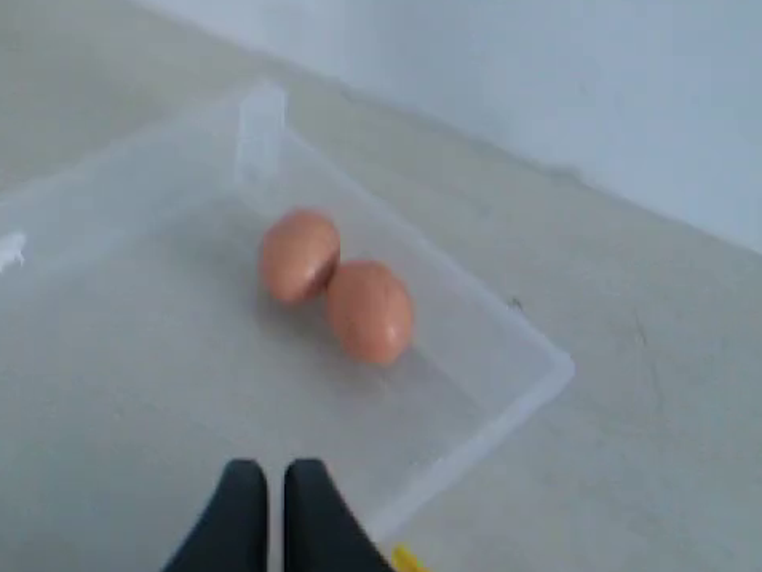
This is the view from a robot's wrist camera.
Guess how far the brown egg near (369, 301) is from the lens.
The depth is 14.5 inches.

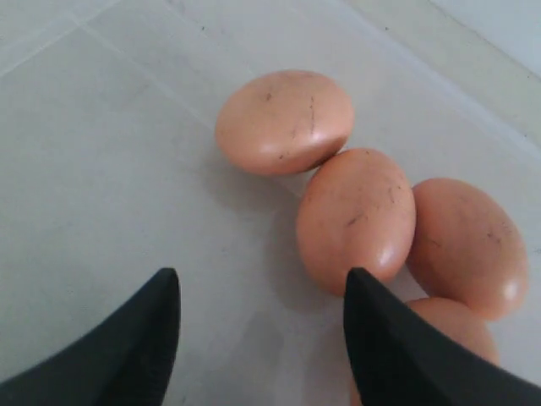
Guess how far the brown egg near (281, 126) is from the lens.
The depth is 6.1 inches.

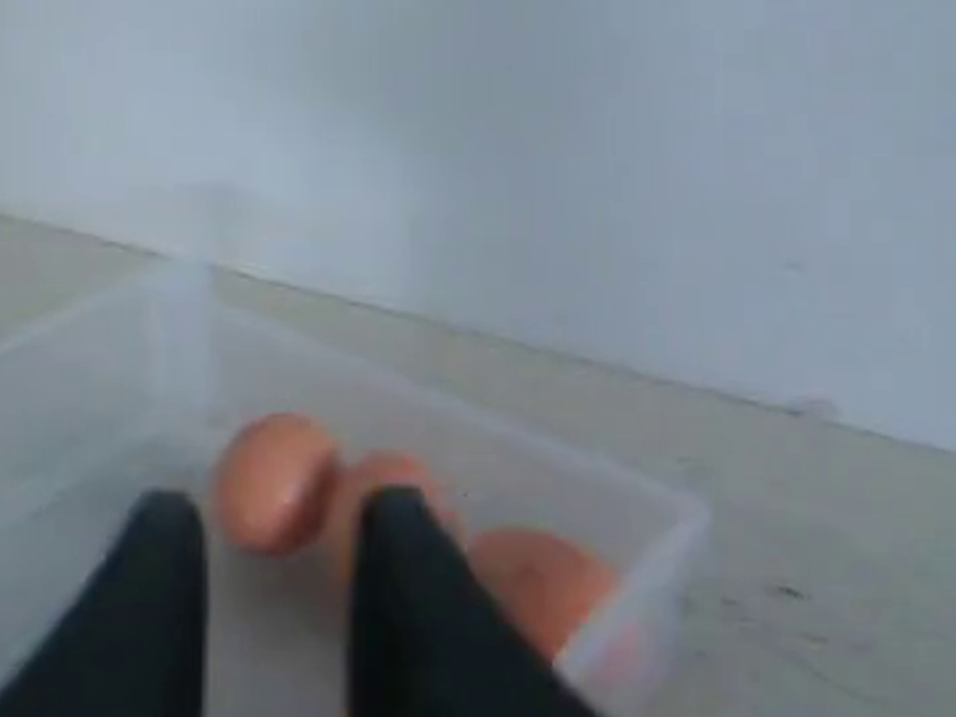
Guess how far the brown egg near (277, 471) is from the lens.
The depth is 17.4 inches.

